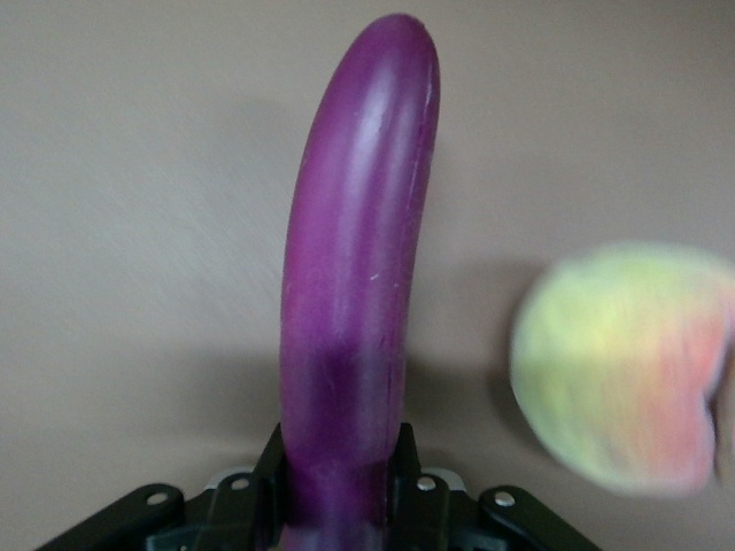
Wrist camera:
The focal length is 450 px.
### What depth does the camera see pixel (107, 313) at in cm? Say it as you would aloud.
Seventeen centimetres.

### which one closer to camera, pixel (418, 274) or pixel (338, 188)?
Pixel (338, 188).

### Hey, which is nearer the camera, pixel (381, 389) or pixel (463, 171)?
Pixel (381, 389).

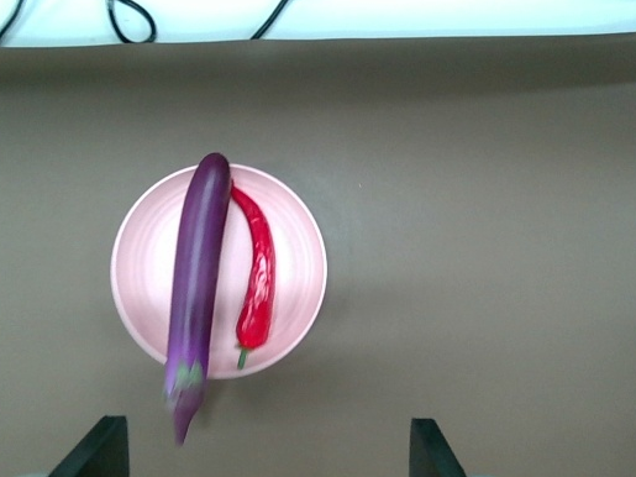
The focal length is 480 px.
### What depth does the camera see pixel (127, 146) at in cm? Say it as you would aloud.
Forty-six centimetres.

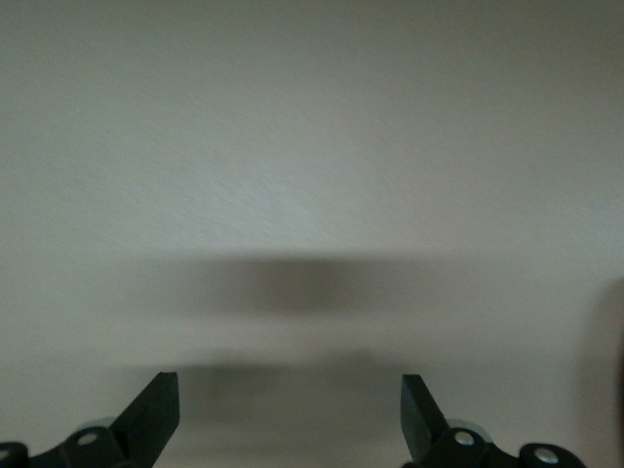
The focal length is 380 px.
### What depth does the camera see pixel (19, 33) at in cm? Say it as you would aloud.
Nineteen centimetres.

